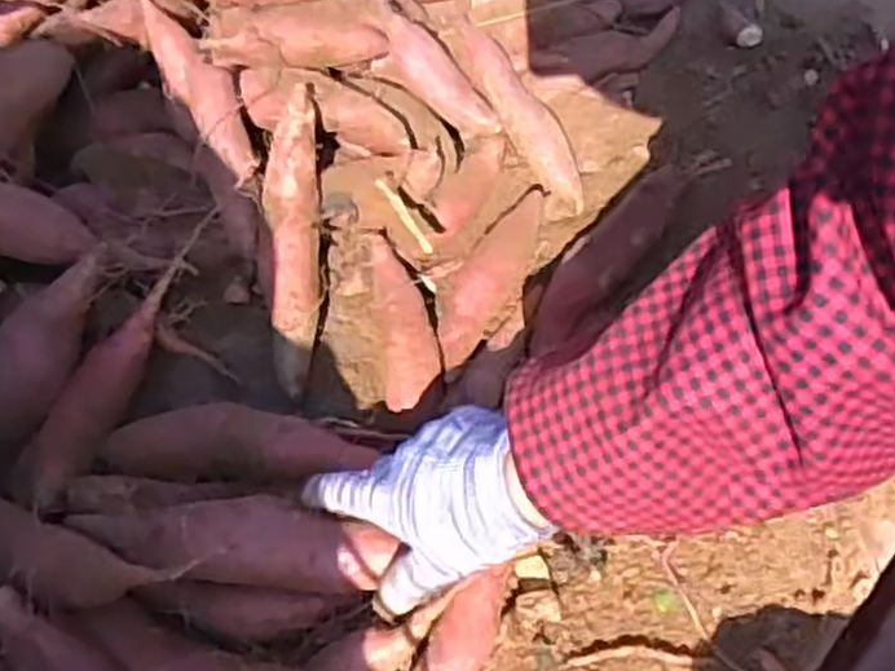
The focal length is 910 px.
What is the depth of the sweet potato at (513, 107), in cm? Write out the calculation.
Edges: (465, 22), (581, 214)
Physical span ≈ 17.4 cm
Span in pixels = √((581 − 465)² + (214 − 22)²) = 224 px
Depth = focal length × physical span ÷ span in pixels = 910 × 17.4 ÷ 224 = 70.7 cm
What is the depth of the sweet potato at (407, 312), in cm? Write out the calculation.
Edges: (381, 235), (404, 411)
Physical span ≈ 11.9 cm
Span in pixels = √((404 − 381)² + (411 − 235)²) = 177 px
Depth = focal length × physical span ÷ span in pixels = 910 × 11.9 ÷ 177 = 61.2 cm
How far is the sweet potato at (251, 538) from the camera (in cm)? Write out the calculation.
Edges: (66, 521), (394, 555)
Physical span ≈ 18.4 cm
Span in pixels = √((394 − 66)² + (555 − 521)²) = 330 px
Depth = focal length × physical span ÷ span in pixels = 910 × 18.4 ÷ 330 = 50.7 cm
